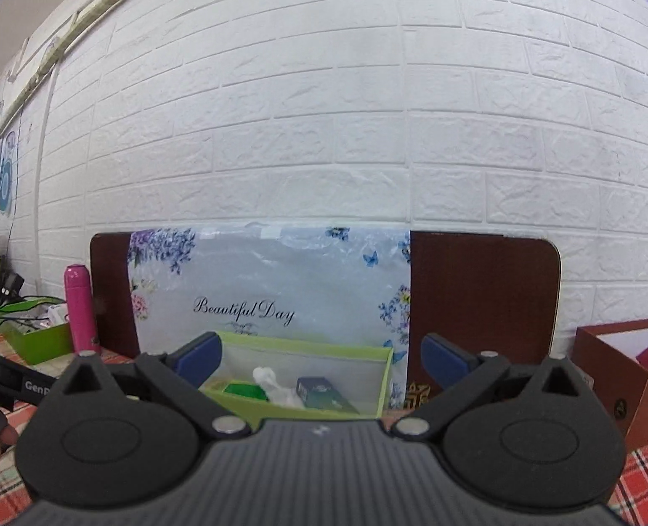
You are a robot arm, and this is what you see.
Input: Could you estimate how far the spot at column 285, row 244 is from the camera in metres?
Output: 0.420
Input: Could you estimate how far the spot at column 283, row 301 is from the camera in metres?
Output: 0.428
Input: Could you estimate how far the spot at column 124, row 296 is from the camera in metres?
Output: 0.518
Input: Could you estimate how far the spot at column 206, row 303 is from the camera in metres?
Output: 0.462
